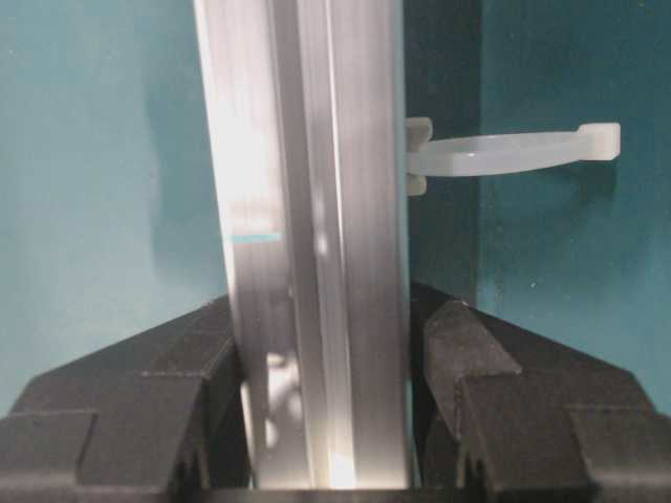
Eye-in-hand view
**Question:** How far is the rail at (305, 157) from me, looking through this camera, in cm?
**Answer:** around 11.6 centimeters

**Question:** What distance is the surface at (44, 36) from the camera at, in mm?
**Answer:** around 152 millimeters

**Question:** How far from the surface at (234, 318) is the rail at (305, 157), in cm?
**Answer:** around 3.1 centimeters

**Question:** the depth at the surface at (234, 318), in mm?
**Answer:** around 122 millimeters

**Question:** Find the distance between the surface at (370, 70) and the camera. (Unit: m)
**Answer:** around 0.111 meters

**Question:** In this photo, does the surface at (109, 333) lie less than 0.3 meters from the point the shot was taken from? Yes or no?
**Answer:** yes

